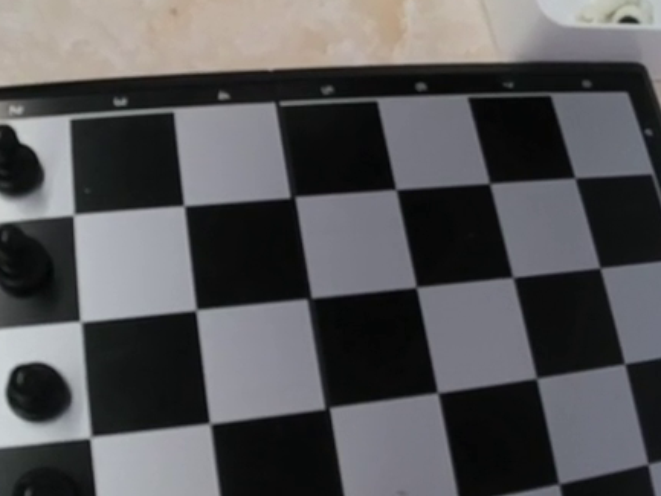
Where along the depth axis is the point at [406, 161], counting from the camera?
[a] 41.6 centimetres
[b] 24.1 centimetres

[b]

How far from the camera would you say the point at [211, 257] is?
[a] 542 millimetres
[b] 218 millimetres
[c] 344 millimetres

[b]

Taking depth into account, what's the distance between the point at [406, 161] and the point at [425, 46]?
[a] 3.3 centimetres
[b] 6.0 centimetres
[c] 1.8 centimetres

[b]

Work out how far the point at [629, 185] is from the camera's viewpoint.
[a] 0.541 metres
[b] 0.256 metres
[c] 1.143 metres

[b]

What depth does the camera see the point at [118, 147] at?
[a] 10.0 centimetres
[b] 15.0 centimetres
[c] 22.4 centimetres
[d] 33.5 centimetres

[c]

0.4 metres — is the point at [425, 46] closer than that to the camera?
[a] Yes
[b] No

[a]

